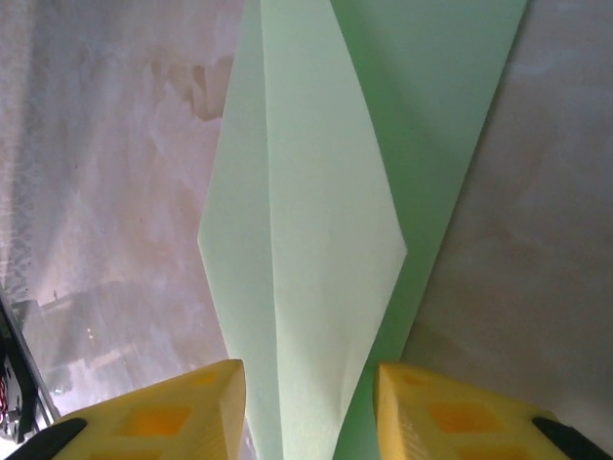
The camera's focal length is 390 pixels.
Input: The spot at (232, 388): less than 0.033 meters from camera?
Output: No
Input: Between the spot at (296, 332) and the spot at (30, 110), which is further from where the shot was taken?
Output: spot at (30, 110)
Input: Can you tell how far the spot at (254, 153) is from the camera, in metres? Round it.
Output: 0.14
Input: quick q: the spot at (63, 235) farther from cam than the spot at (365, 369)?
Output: Yes
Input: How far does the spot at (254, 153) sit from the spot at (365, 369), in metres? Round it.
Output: 0.08
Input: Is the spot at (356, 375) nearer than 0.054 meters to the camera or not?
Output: No
